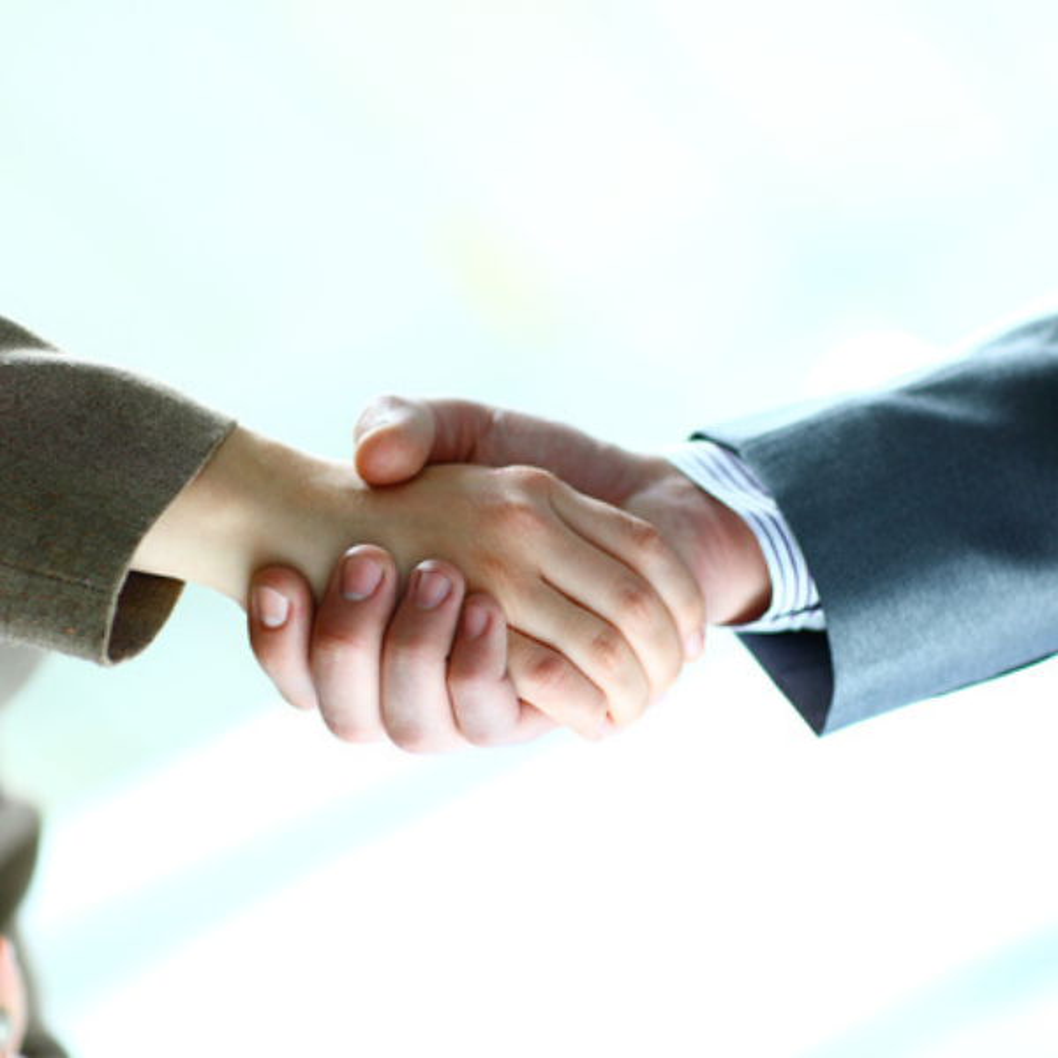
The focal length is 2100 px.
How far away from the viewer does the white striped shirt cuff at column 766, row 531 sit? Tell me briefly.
Maybe 699 millimetres.
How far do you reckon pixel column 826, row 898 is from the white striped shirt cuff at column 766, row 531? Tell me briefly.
Around 236 millimetres, point to point.
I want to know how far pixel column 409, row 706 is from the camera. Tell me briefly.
The depth is 650 millimetres.
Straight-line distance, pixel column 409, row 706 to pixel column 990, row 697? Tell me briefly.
Best guess: 352 millimetres.
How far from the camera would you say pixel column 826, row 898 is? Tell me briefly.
Estimated at 874 millimetres.
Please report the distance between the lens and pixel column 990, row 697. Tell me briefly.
That's 911 millimetres.
